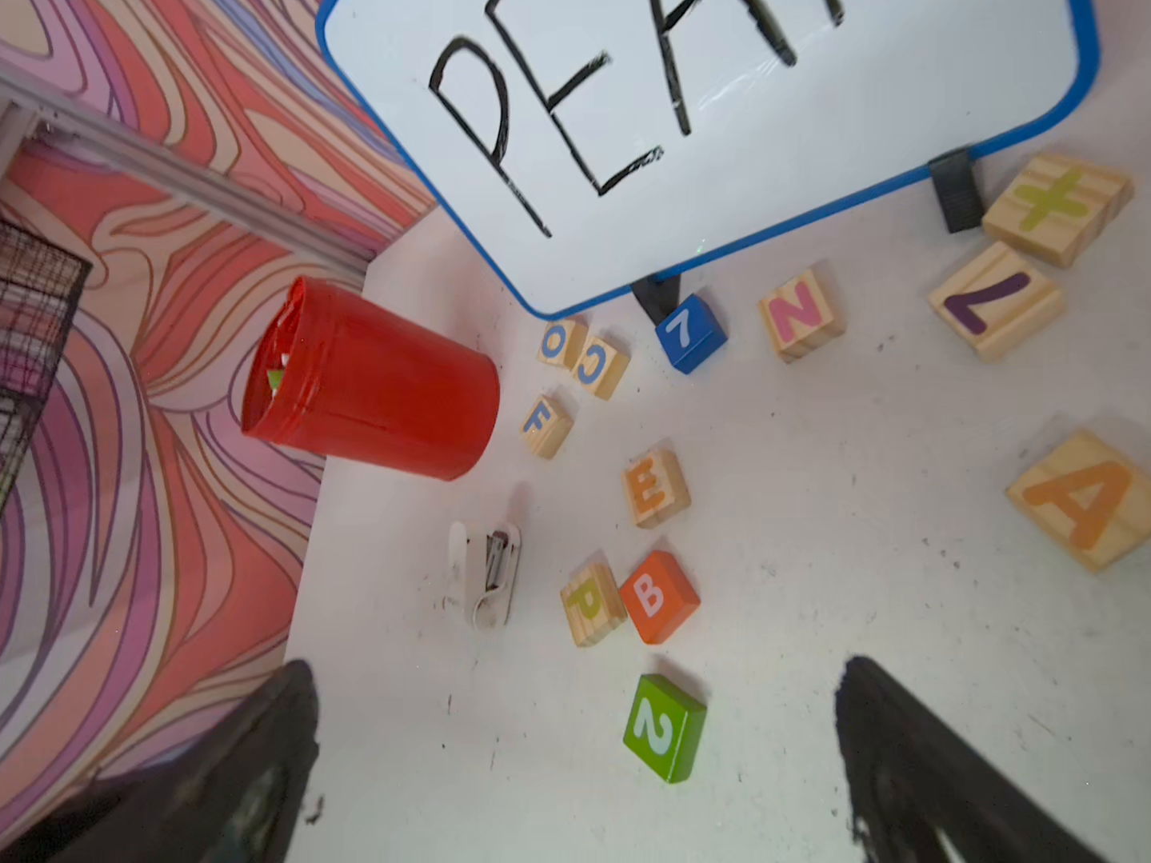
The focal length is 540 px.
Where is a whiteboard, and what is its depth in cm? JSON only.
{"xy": [626, 131], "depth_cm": 27.3}
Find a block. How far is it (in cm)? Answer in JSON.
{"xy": [1090, 497], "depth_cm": 17.0}
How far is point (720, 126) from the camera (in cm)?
25.3
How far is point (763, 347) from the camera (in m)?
0.28
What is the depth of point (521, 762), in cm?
31.0
